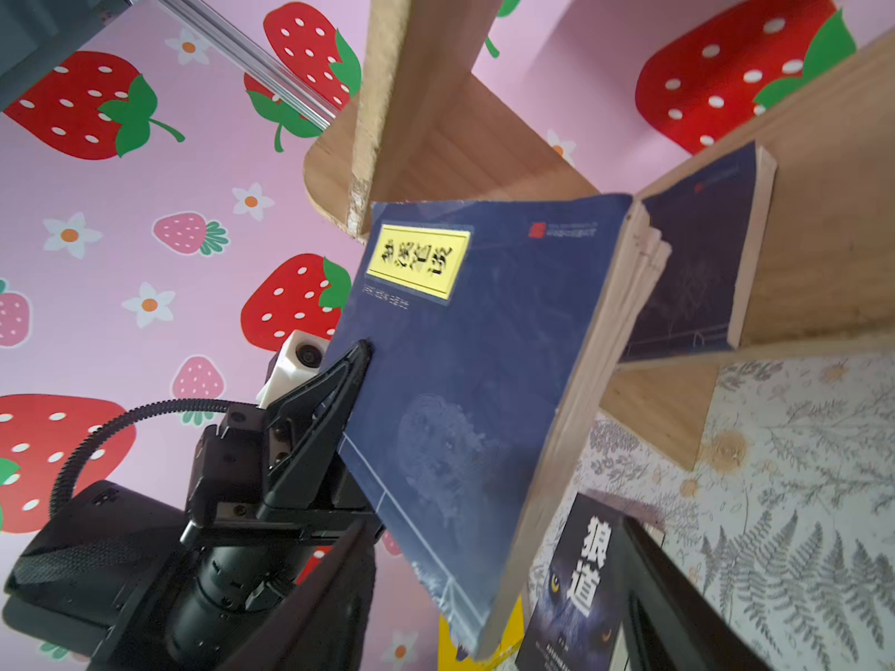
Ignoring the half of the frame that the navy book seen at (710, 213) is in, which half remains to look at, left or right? left
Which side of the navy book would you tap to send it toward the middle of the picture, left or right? right
